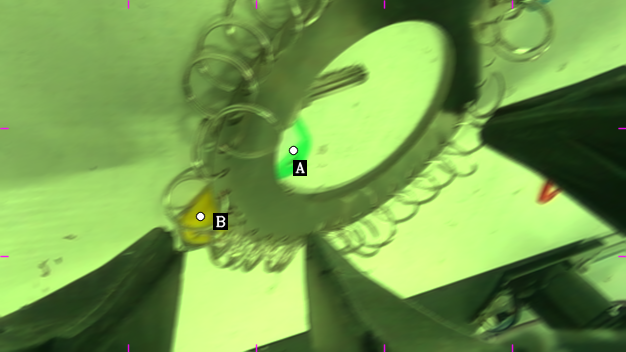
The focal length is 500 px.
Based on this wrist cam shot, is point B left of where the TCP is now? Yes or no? Yes.
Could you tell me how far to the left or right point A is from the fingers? Right: 0.8 inches.
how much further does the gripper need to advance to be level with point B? 1.3 inches.
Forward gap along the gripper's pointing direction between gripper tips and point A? 2.2 inches.
